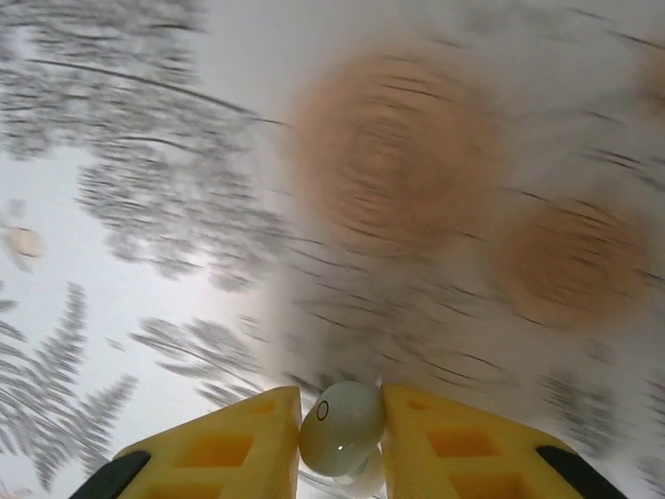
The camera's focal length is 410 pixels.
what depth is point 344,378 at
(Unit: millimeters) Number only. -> 97
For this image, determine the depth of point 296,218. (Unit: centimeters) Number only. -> 8.6
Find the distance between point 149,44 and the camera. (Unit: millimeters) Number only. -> 80
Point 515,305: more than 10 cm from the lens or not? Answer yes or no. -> No
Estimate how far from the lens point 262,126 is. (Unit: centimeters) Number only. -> 8.1
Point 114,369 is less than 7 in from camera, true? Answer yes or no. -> Yes
